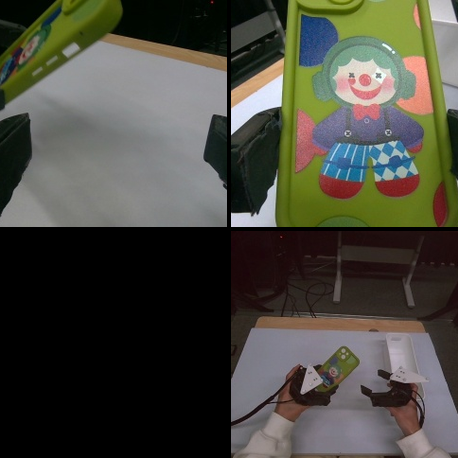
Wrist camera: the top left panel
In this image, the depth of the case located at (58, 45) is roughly 12.0 centimetres.
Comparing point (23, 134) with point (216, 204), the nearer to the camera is point (23, 134).
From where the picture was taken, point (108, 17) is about 10.8 centimetres away.
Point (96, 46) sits 53.4 centimetres from the camera.
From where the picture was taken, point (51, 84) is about 40.9 centimetres away.
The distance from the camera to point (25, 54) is 15.5 centimetres.
